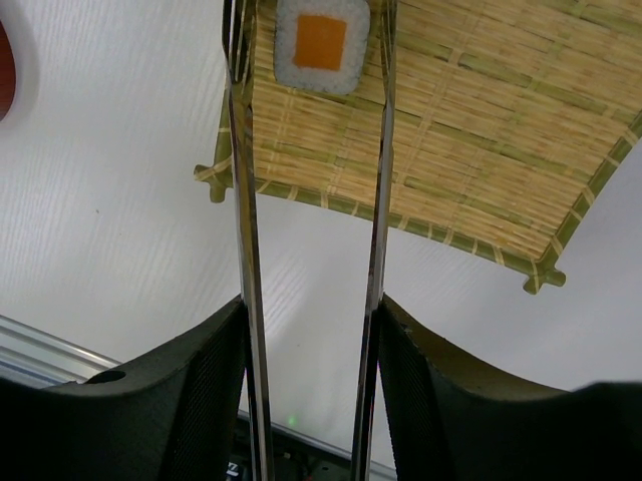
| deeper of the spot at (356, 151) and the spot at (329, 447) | The spot at (329, 447). |
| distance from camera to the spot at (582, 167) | 21.3cm. |
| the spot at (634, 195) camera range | 22.9cm. |
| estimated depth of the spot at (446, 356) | 8.8cm. |
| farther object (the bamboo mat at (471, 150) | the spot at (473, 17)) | The bamboo mat at (471, 150). |
